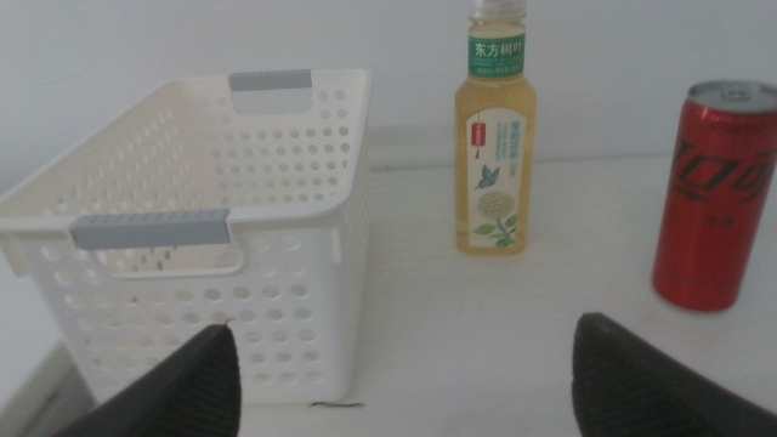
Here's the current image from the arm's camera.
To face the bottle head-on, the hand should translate 0.07 m to the right and 0.01 m up.
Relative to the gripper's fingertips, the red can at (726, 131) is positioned 0.19 m to the right, 0.01 m up and 0.21 m forward.
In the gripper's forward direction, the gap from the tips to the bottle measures 0.30 m.
